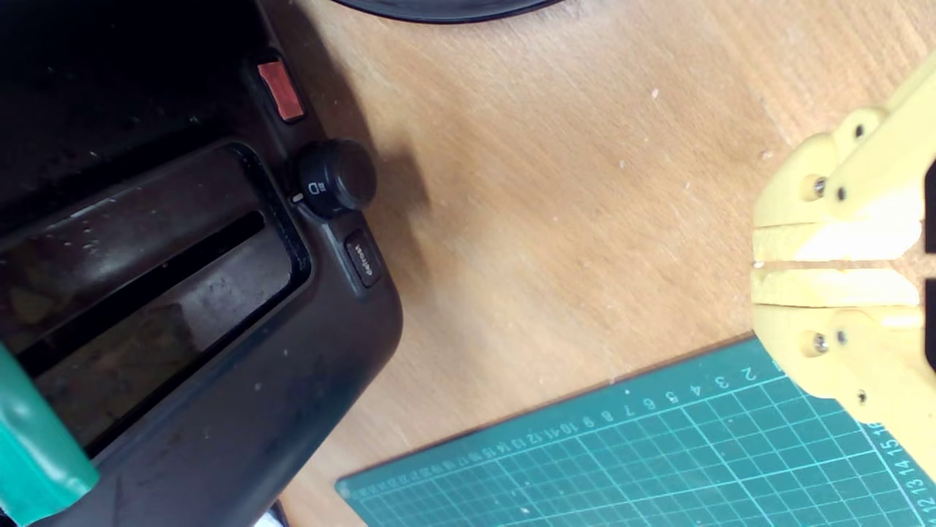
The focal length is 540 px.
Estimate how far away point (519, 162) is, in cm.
28.7
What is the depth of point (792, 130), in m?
0.229
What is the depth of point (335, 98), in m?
0.318
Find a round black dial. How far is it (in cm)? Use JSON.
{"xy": [336, 178], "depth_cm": 25.0}
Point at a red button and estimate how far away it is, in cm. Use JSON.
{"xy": [281, 89], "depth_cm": 26.2}
